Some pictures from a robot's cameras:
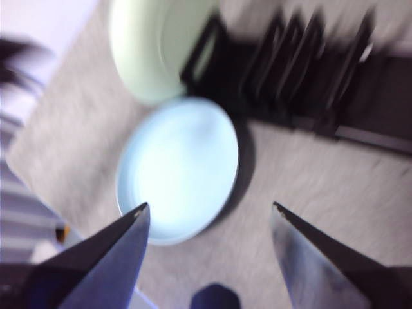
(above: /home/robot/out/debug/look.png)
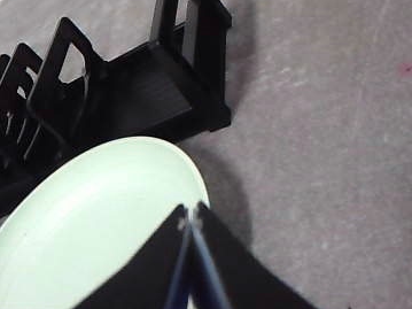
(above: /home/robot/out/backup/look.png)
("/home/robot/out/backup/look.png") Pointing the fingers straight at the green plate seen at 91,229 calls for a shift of 2.6 inches left and 4.6 inches down.
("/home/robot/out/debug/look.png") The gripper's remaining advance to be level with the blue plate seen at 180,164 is 10.7 inches.
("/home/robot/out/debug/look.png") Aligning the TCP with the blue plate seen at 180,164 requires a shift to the left.
